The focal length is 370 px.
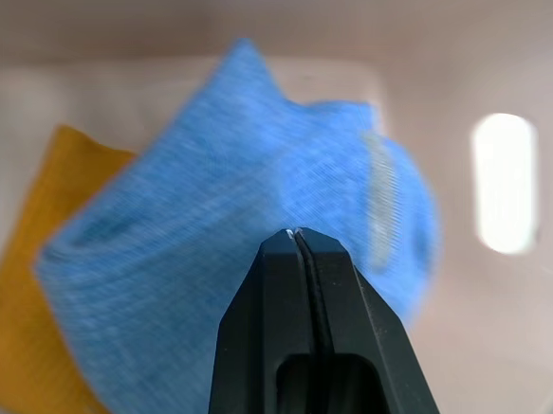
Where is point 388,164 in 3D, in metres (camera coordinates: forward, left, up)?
(0.128, -0.038, 0.015)

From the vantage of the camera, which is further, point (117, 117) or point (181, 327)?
point (117, 117)

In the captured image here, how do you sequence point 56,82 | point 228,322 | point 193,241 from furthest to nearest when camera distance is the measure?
point 56,82 > point 193,241 > point 228,322

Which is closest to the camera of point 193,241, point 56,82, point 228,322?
point 228,322

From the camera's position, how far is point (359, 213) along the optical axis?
11.9 cm

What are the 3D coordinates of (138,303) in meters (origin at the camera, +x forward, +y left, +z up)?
(0.080, 0.030, -0.021)

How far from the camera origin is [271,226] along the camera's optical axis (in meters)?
0.095

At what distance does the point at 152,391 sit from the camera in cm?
8.1

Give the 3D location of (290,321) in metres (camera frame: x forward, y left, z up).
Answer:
(0.062, -0.002, -0.019)

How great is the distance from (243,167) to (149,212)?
0.086ft

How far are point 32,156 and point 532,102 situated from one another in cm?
21.0

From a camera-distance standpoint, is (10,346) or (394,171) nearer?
(10,346)

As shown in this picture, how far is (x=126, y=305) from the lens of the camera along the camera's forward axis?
79 millimetres

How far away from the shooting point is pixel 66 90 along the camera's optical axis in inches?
4.73

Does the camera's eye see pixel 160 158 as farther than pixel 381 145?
No

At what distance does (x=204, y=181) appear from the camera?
92 mm

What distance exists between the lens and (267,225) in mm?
95

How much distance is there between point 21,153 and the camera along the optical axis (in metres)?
0.114

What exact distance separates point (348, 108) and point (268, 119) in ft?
0.110

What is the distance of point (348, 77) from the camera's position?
0.646 ft

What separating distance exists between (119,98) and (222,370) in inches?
4.17

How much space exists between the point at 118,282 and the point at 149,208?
0.018 meters

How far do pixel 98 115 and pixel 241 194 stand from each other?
0.068m
